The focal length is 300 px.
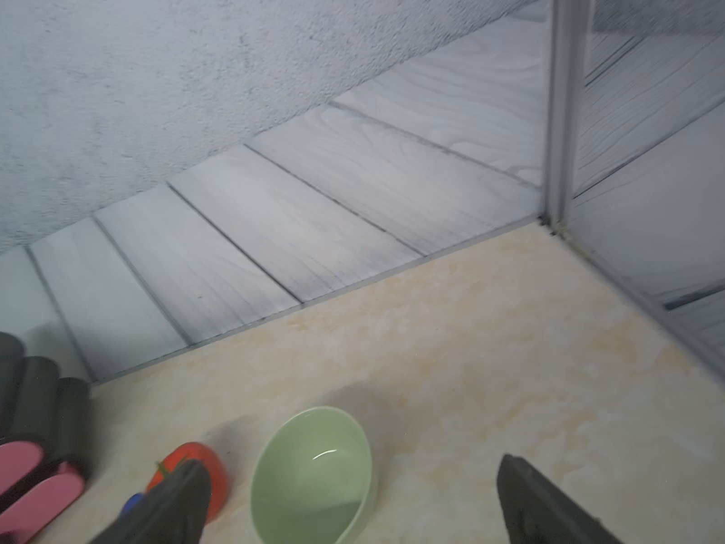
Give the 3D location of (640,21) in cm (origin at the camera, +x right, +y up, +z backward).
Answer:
(25.4, 21.4, -29.8)

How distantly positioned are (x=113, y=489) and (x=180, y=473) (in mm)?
444

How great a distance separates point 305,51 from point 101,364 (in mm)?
613

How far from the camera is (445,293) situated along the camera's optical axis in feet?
1.42

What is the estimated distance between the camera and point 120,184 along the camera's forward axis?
41.3 centimetres

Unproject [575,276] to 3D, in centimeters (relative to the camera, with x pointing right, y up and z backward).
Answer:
(26.4, -0.6, -38.5)

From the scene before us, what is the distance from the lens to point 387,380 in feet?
1.18

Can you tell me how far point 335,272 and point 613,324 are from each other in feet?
1.18

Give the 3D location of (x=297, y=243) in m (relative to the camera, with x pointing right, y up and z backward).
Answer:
(-0.100, 0.039, -0.468)

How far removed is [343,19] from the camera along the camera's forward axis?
0.34 m

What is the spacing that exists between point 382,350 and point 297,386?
121 millimetres

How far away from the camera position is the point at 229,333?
0.55 meters

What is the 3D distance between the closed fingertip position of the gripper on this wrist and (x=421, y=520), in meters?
0.22

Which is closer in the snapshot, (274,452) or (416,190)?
(274,452)

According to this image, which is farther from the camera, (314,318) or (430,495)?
(314,318)

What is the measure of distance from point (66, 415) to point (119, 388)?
14.4 centimetres

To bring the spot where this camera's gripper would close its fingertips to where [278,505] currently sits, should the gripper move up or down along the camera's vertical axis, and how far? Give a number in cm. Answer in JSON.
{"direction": "down", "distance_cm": 14.1}

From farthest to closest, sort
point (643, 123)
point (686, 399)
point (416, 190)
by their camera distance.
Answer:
point (416, 190)
point (643, 123)
point (686, 399)

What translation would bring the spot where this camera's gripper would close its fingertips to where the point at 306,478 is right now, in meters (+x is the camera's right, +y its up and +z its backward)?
(-0.054, -0.133, -0.195)

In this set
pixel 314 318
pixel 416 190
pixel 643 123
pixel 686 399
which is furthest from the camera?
pixel 314 318

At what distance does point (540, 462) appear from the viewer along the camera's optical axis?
25.7cm

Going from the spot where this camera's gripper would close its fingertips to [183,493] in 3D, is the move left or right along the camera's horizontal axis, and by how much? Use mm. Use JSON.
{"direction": "left", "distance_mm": 45}

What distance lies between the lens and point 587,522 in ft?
0.21

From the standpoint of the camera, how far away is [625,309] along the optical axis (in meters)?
0.33

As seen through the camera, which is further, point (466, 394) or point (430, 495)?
point (466, 394)

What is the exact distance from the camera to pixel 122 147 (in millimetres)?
388

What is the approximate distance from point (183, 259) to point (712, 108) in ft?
2.00
